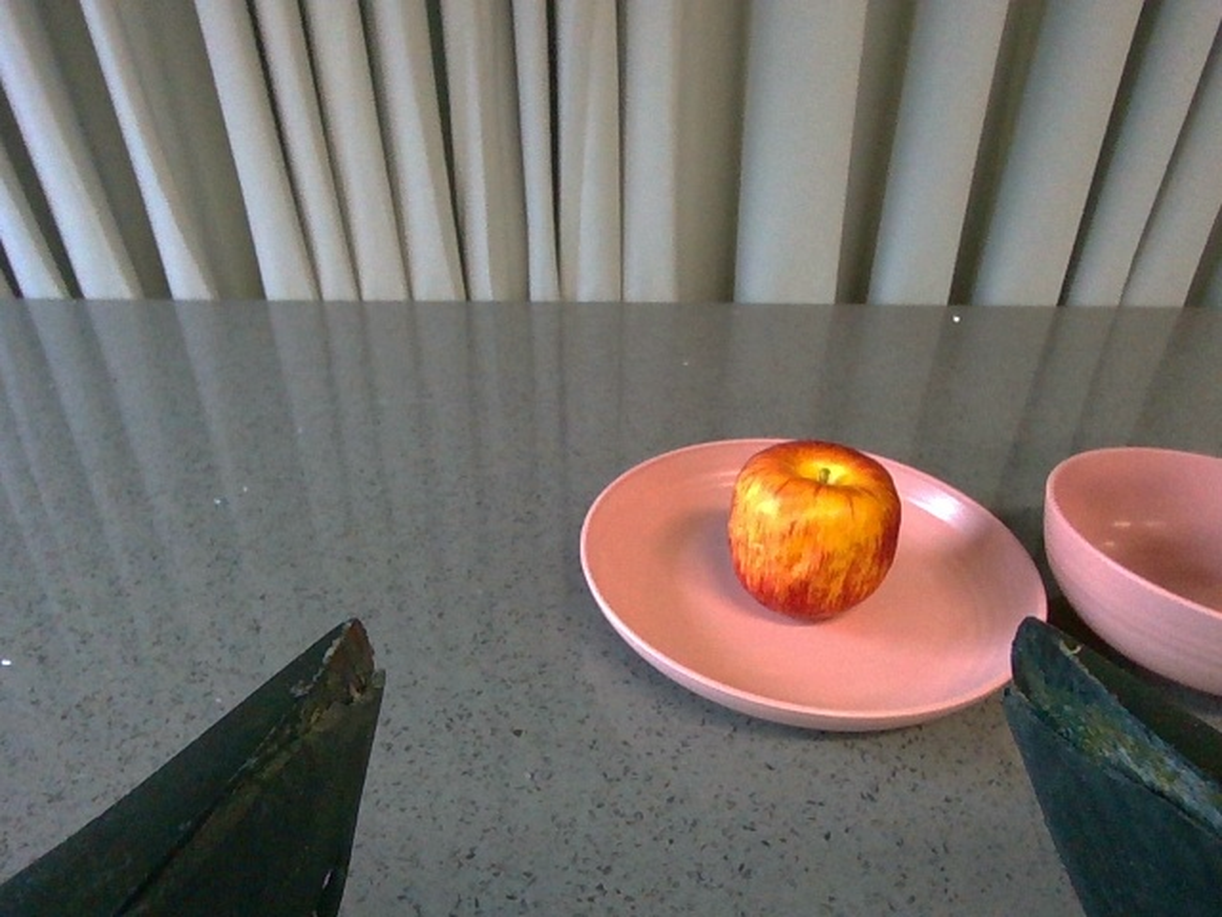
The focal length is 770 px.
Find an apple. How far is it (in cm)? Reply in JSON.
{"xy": [816, 530], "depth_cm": 28.9}
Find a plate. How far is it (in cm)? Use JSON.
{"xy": [669, 591], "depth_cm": 33.9}
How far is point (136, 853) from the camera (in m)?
0.061
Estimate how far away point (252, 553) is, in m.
0.372
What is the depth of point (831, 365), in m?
0.595
